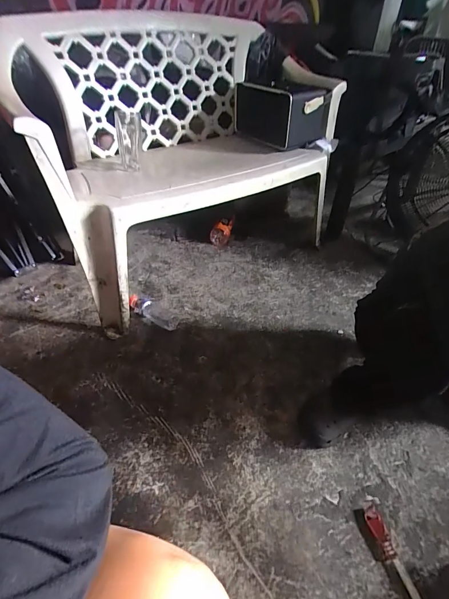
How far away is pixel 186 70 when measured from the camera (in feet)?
3.477

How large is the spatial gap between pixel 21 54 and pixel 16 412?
1.295m

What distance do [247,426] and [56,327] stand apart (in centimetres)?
69.0

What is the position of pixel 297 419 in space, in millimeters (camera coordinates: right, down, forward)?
(190, 311, 877)

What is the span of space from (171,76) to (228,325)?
80.9 cm

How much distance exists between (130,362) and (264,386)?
39.7cm

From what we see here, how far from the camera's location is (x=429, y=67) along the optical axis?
136.4 cm

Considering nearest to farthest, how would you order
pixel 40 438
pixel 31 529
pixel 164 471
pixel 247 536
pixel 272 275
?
pixel 31 529 < pixel 40 438 < pixel 247 536 < pixel 164 471 < pixel 272 275

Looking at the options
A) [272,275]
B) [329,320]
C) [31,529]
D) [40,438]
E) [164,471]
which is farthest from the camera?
[272,275]

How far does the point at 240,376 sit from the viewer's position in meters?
0.987

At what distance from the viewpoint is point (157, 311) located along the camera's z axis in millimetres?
1126

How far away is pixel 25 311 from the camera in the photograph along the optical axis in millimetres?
1138

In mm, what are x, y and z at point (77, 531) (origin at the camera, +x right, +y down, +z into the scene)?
(-104, 164, 239)

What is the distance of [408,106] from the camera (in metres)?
1.391

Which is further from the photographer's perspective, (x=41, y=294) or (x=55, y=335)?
(x=41, y=294)

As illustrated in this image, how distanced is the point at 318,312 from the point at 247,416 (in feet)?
1.617

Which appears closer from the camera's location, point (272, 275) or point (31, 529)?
point (31, 529)

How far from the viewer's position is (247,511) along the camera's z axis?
0.717 m

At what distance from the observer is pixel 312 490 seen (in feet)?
2.473

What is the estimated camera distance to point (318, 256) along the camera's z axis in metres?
1.488

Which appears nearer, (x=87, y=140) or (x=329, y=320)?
(x=87, y=140)

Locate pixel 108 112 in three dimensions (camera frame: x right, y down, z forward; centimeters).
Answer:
(-35.4, -57.0, 103.3)

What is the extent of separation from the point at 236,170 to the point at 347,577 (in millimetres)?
1032
